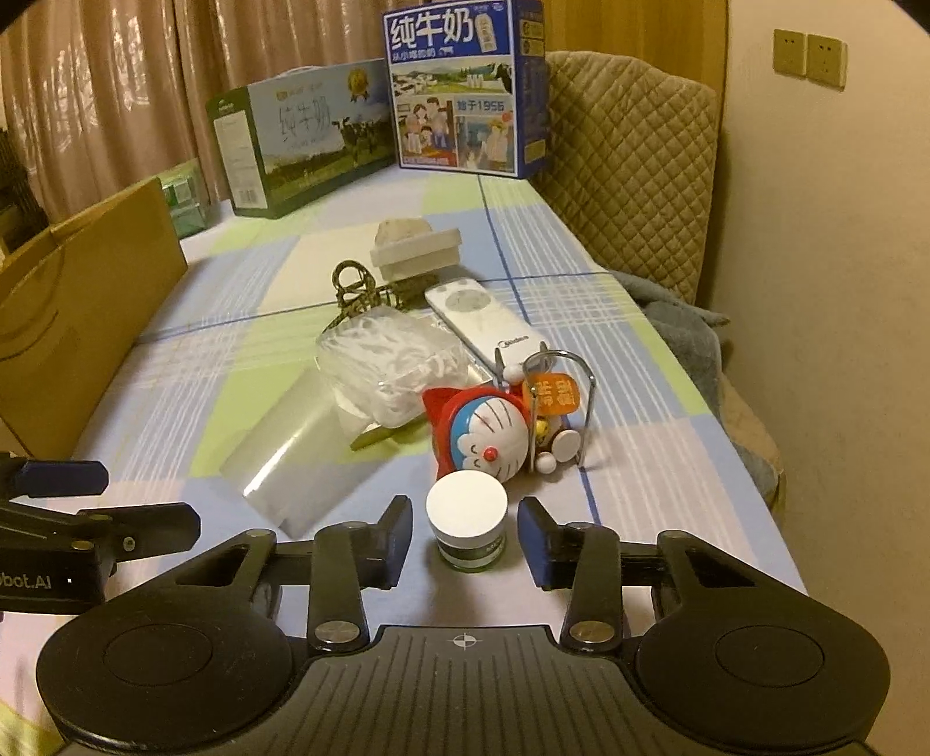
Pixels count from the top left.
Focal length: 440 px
Input: If the photo were read like a map with north at the top, which of the white remote or the white lid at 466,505 would be further north?
Output: The white remote
Input: For a narrow frame that holds only half the photo, right or left, which half should go in so the part of the grey cloth at 686,326 is included?
Output: Right
Input: If a second camera were placed far out along the first camera's view direction, facing back at it, which object would it see as more distant, the white lid or the white remote?
Output: The white lid
Input: If a function returns true when its first argument is nearer the camera, does `check(the white lid, the white remote)` return true?
Output: Yes
